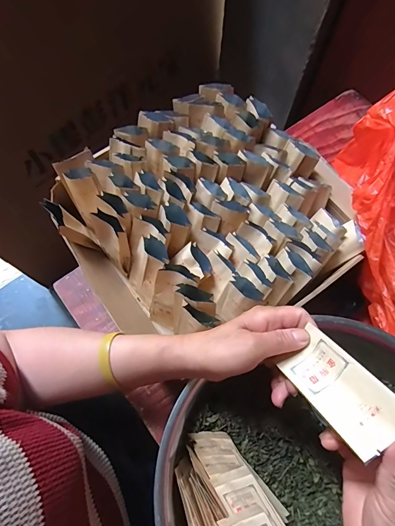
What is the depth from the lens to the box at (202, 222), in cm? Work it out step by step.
Edges: (90, 286), (317, 150)
Real size parallel to the image plane ~ 37.2 cm
Apparent size = sqrt((317 - 90)**2 + (286 - 150)**2) = 265 px
Focal length ~ 330 px
Depth = focal length * real size / apparent size = 330 * 37.2 / 265 = 46.3 cm
